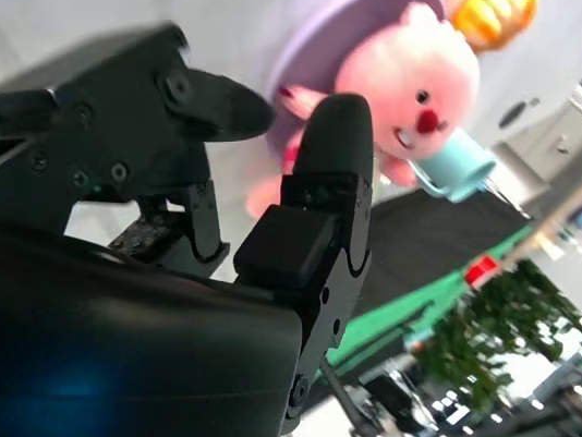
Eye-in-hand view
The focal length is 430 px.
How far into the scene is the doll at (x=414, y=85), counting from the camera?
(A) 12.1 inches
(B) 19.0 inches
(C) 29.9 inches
(A)
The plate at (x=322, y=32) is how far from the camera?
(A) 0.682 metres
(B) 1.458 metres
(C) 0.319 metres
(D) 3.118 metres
(C)
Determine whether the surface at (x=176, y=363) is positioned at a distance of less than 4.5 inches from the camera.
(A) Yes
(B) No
(A)
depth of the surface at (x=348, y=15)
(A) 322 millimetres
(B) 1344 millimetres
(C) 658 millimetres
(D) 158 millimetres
(A)
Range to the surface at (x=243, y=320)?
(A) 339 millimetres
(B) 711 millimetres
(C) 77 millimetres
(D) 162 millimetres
(C)
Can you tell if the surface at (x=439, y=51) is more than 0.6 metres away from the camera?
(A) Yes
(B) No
(B)
